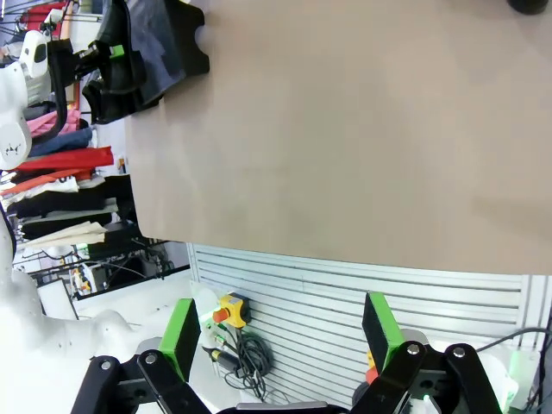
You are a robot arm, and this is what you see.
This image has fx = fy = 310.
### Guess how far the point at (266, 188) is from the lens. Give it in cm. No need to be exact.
55

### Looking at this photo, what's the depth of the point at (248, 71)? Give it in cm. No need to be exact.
52

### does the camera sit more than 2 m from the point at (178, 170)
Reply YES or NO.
NO

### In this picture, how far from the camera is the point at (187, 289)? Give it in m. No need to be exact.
1.17

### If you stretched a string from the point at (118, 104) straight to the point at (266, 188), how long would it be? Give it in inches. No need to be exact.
19

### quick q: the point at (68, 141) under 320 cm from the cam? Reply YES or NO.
YES

